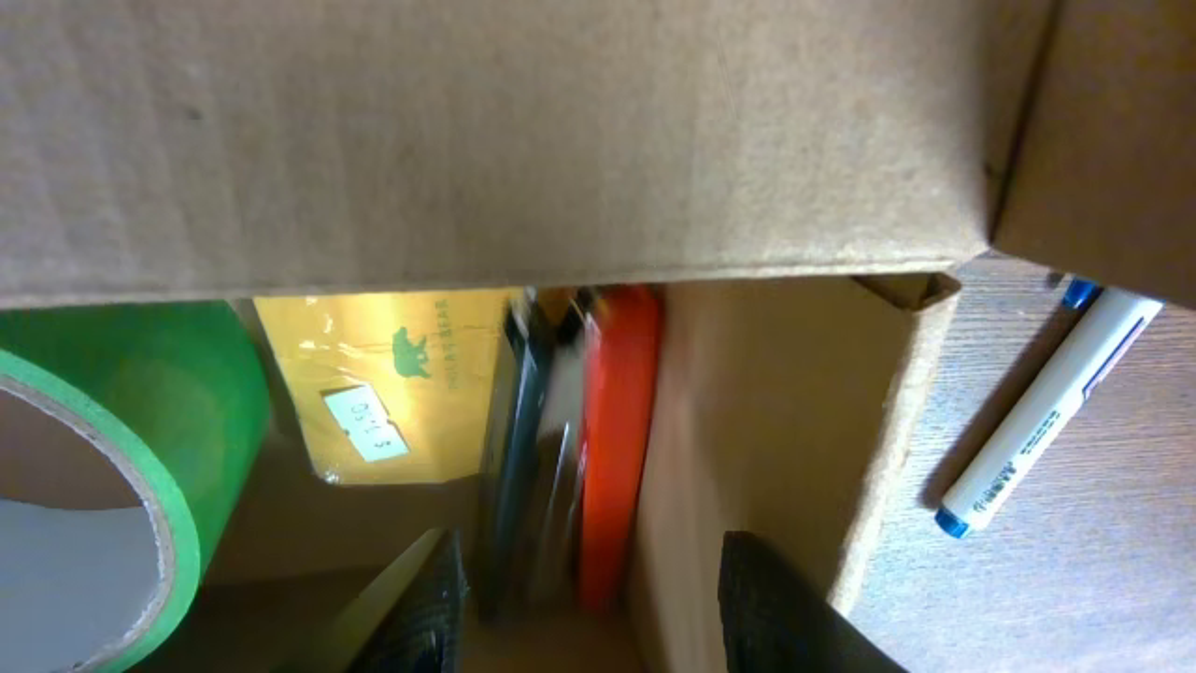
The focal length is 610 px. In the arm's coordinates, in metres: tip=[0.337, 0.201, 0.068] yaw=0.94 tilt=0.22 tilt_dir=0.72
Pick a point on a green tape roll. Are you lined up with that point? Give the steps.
Green tape roll: pixel (139, 372)
Going straight down, the gripper lands at: (548, 393)
Error right in the image ≈ -0.072 m
Error up in the image ≈ 0.022 m
Image right, in the arm's axes = (cos(yaw), sin(yaw)) = (cos(0.94), sin(0.94)) = (0.590, 0.808)
Image up, in the arm's axes = (-sin(yaw), cos(yaw)) = (-0.808, 0.590)
Move = error right × image right + error up × image up = -0.072 × (0.590, 0.808) + 0.022 × (-0.808, 0.590) = (-0.060, -0.045) m
Goal = tip + move = (0.337, 0.201) + (-0.060, -0.045) = (0.277, 0.156) m
Length of the move = √((-0.060)² + (-0.045)²) = 0.075 m
Lined up (within 0.02 m)? 0.075 ≥ 0.02, so no
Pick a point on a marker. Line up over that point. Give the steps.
Marker: pixel (1124, 311)
Going straight down, the gripper lands at: (548, 393)
Error right in the image ≈ 0.181 m
Error up in the image ≈ -0.003 m
Image right, in the arm's axes = (cos(yaw), sin(yaw)) = (cos(0.94), sin(0.94)) = (0.590, 0.808)
Image up, in the arm's axes = (-sin(yaw), cos(yaw)) = (-0.808, 0.590)
Move = error right × image right + error up × image up = 0.181 × (0.590, 0.808) + (-0.003) × (-0.808, 0.590) = (0.109, 0.144) m
Goal = tip + move = (0.337, 0.201) + (0.109, 0.144) = (0.446, 0.345) m
Length of the move = √(0.109² + 0.144²) = 0.181 m
Lined up already (within 0.02 m)? 0.181 ≥ 0.02, so no
